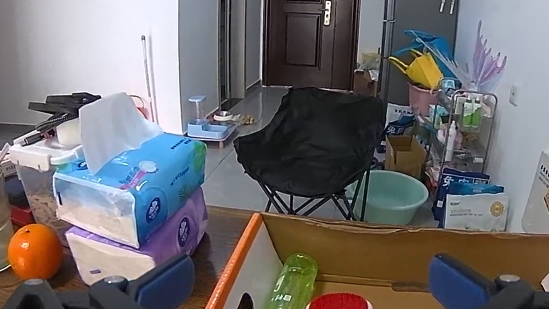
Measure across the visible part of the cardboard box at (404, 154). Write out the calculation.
Actual size ~ 22.9 cm
Endpoints: (387, 149), (424, 160)
Apparent size = sqrt((424 - 387)**2 + (160 - 149)**2) = 39 px
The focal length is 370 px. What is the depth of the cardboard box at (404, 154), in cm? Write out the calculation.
Distance from the camera = focal length * actual size / apparent size = 370 * 22.9 / 39 = 217.3 cm
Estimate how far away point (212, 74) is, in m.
3.131
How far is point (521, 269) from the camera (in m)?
0.326
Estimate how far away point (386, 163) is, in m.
2.302
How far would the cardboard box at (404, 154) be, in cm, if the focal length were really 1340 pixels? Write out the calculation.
Distance from the camera = focal length * actual size / apparent size = 1340 * 22.9 / 39 = 786.8 cm
